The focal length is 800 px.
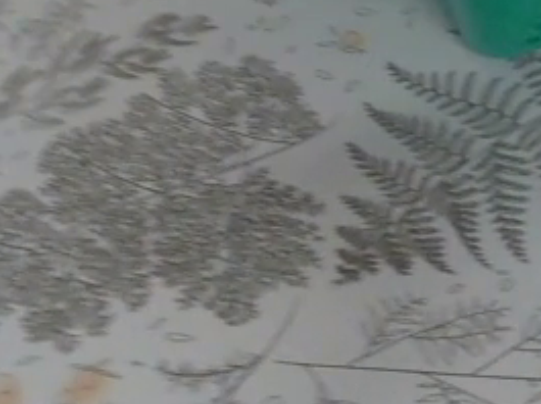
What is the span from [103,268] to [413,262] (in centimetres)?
11.0

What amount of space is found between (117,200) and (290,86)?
0.079 meters

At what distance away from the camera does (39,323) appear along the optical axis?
29.0 centimetres

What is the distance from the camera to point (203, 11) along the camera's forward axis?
33.0cm

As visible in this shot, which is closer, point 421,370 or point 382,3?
point 421,370

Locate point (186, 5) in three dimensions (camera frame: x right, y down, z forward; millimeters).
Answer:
(-35, -83, 333)

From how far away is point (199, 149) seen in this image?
30.6 centimetres

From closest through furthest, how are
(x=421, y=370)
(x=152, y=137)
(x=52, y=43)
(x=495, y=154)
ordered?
1. (x=421, y=370)
2. (x=495, y=154)
3. (x=152, y=137)
4. (x=52, y=43)

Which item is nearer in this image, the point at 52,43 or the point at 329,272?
the point at 329,272

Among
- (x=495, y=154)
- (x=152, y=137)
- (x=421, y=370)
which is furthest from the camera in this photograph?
(x=152, y=137)

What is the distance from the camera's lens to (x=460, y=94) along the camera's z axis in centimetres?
29.7

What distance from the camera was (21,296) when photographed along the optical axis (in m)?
0.294

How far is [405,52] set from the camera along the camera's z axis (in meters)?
0.307

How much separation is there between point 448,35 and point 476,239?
0.085 meters

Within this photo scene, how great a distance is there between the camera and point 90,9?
34.0 centimetres

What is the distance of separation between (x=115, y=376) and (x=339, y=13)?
162mm

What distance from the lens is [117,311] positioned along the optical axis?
28.6cm

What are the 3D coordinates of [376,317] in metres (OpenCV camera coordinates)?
(0.036, 0.038, 0.271)

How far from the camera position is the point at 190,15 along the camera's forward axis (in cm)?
33.1

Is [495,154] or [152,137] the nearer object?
[495,154]

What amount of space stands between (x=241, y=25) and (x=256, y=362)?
0.136 metres

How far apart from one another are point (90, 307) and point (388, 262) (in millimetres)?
105

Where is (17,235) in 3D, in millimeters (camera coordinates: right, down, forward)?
(-93, 12, 304)
